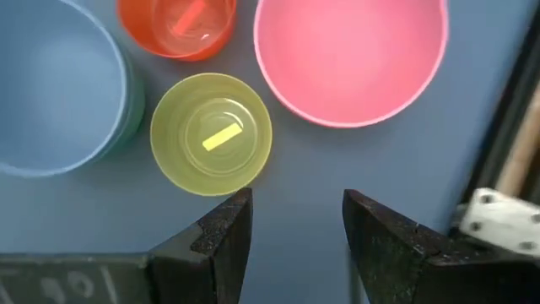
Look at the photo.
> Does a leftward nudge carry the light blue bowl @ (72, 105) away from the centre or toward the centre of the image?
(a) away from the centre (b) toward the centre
(a)
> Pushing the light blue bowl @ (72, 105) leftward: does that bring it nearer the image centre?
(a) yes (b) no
(b)
